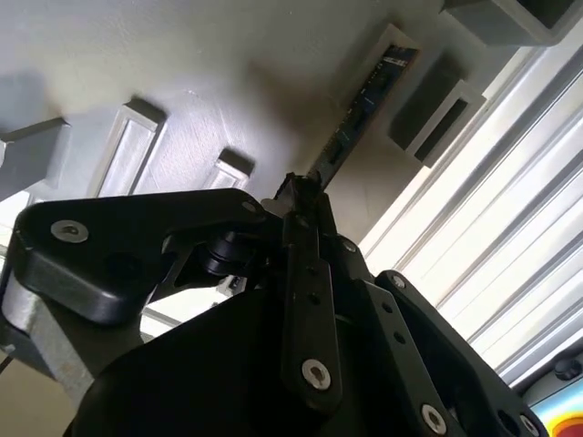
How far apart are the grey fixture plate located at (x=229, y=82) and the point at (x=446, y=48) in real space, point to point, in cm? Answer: My estimate is 9.7 centimetres.
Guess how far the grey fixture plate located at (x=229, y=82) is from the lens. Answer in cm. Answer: About 16.1 centimetres from the camera.
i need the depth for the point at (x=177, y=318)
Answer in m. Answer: Close to 0.233 metres.
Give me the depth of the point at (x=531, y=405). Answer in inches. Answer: Estimated at 9.4 inches.
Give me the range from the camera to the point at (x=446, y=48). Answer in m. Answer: Around 0.155 metres.
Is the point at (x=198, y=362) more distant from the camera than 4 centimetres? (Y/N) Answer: Y
